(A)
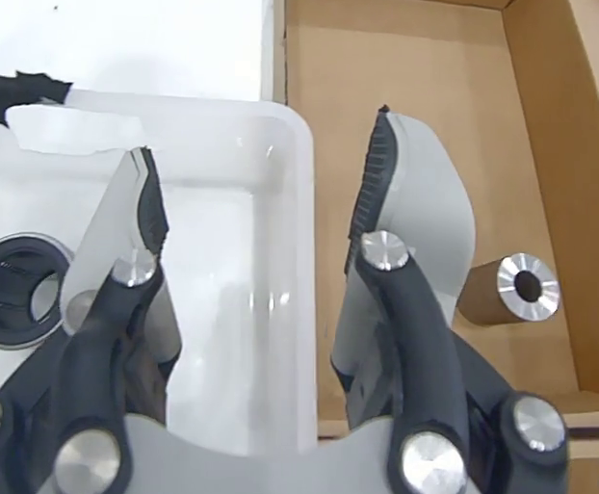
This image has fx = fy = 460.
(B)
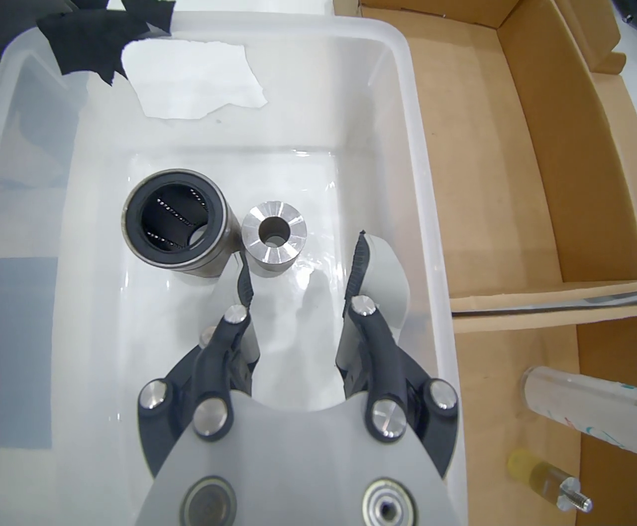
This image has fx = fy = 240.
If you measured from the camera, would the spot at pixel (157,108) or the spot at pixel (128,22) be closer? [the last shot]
The spot at pixel (128,22).

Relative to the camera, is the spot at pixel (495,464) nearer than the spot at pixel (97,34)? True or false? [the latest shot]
False.

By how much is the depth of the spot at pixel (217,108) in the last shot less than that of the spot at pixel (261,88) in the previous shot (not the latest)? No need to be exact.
173 millimeters.

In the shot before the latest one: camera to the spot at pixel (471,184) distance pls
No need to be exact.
339 millimeters.

